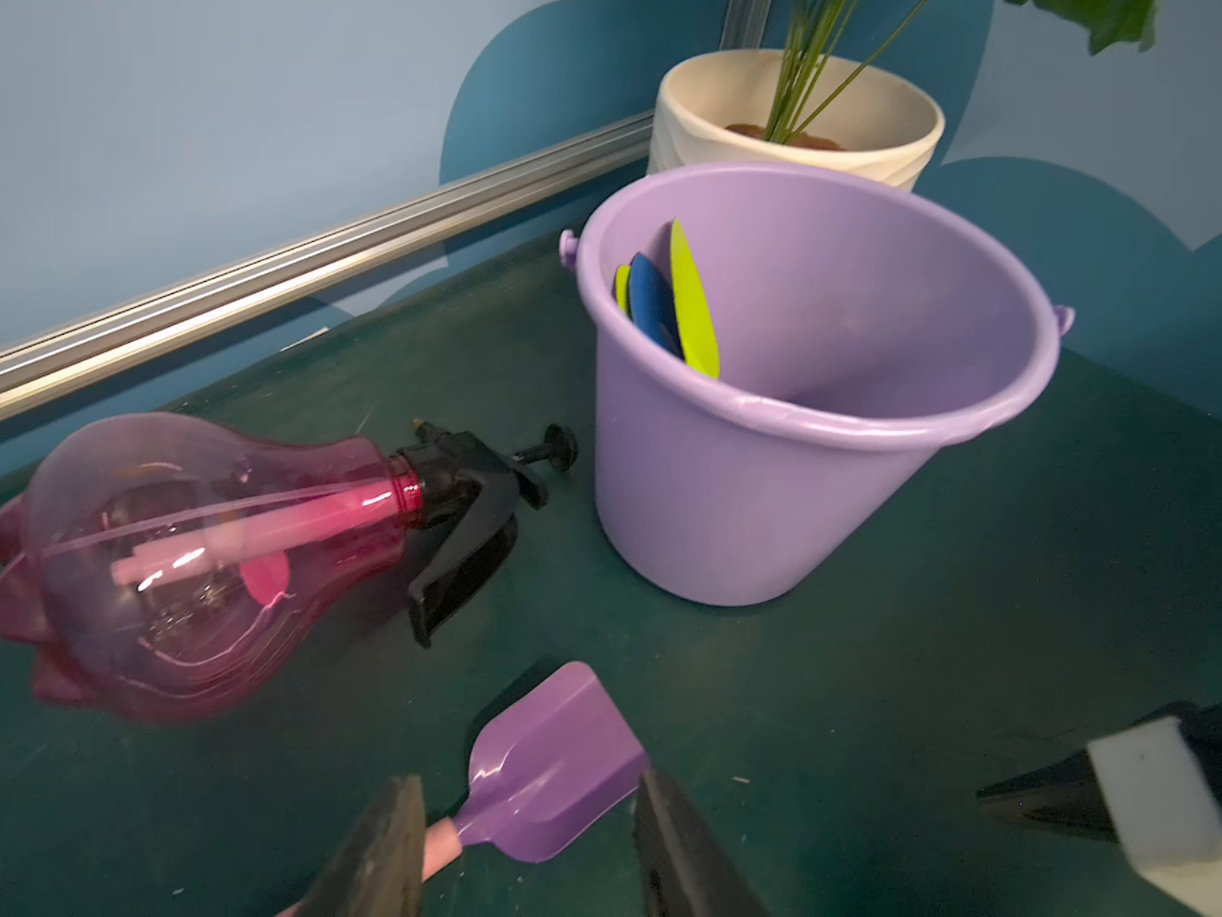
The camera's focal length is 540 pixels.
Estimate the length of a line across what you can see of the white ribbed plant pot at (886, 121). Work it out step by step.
Real size ≈ 19.2 cm
Opposite edges: (656, 107), (943, 127)
Size in pixels = √((943 - 656)² + (127 - 107)²) = 288 px
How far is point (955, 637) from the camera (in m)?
0.330
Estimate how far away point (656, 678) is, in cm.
31.3
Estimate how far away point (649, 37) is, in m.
0.544
